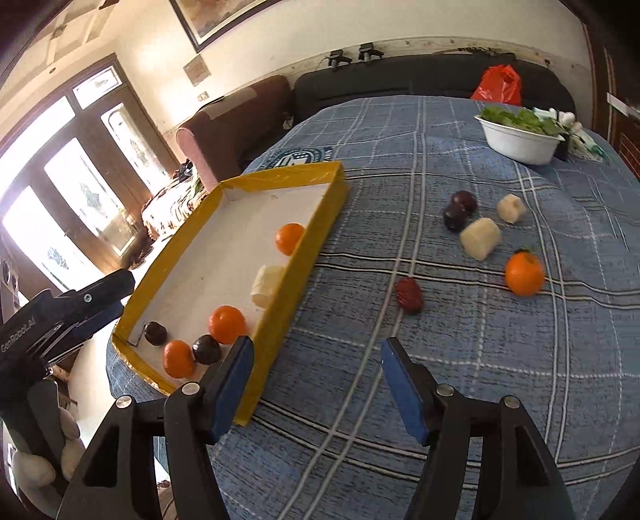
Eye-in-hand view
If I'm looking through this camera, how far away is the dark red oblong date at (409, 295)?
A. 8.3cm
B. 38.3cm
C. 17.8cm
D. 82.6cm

C

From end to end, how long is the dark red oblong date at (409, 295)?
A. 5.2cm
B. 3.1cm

B

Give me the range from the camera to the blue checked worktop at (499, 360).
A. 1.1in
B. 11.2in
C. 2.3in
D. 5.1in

D

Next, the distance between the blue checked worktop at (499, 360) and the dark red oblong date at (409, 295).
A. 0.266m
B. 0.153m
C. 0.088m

C

